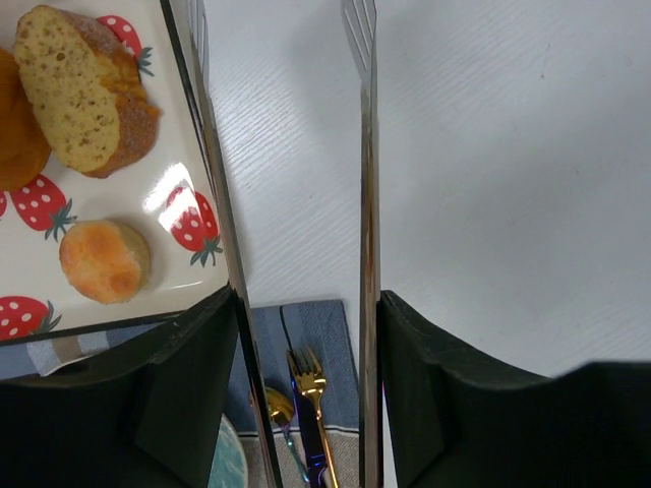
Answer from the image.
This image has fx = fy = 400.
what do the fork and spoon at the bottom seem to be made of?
metal
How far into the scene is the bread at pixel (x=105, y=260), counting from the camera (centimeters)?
28.8 cm
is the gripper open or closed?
open
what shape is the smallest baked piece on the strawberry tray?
roughly round
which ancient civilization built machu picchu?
the inca
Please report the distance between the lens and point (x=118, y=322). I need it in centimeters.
32.9 cm
